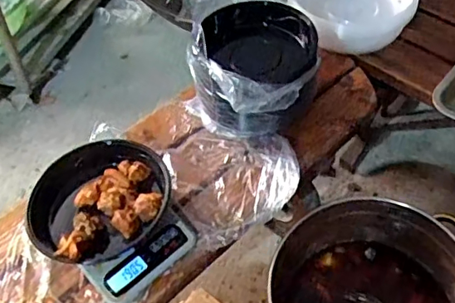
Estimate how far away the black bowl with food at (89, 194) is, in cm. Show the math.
Endpoints: (27, 202), (169, 202)
True size ≈ 20.6 cm
Apparent size = 169 - 27 = 142 px
Focal length ≈ 520 px
Depth = focal length × true size / apparent size = 520 × 20.6 / 142 = 75.4 cm
